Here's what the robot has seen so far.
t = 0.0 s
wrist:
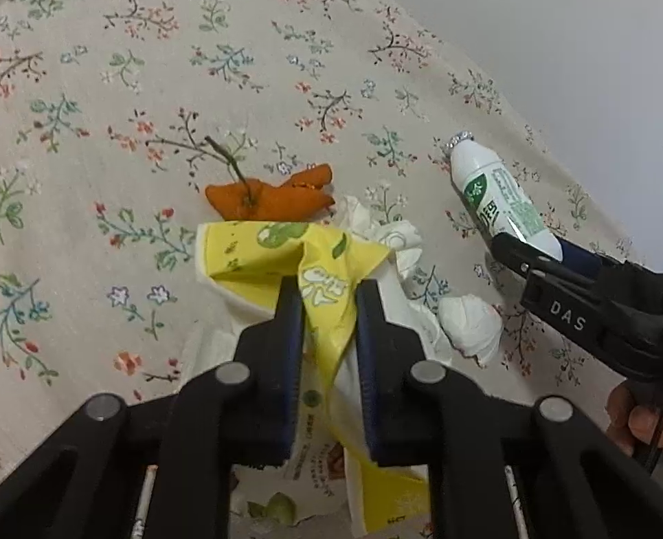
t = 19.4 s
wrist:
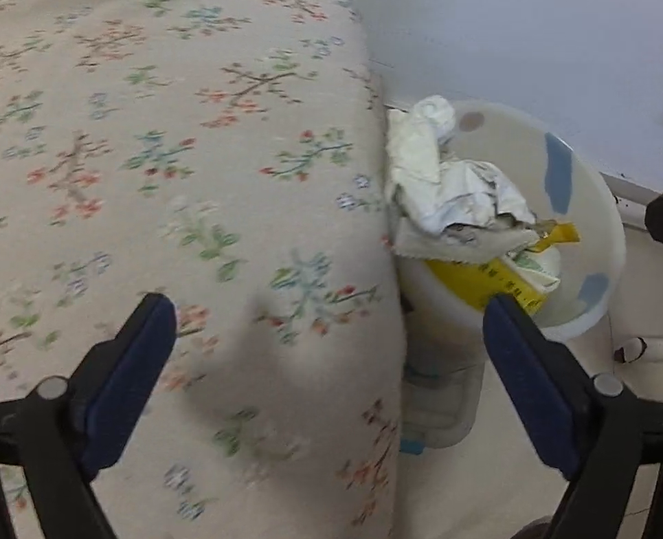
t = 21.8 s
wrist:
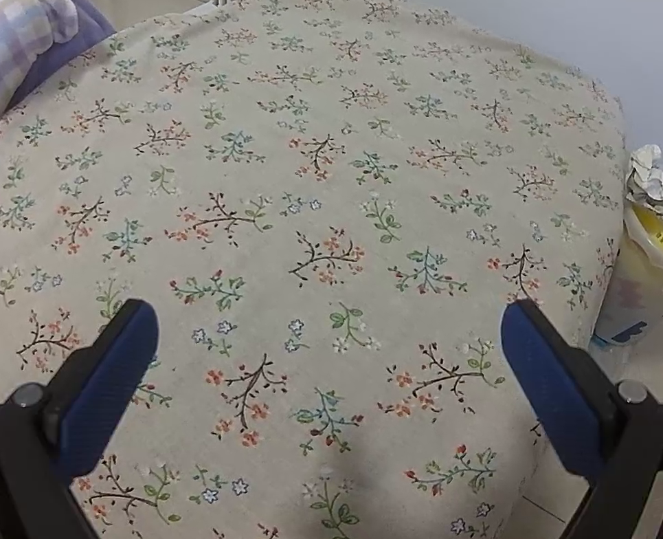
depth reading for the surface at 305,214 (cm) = 32.4
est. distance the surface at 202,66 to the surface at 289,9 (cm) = 19.0
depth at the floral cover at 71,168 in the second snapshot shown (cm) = 19.4
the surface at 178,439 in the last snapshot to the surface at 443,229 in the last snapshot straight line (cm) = 24.2
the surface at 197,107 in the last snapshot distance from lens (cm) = 38.6
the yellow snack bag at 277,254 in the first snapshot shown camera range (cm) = 12.5
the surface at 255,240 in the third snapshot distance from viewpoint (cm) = 30.8
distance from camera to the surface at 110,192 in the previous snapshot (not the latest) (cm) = 19.3
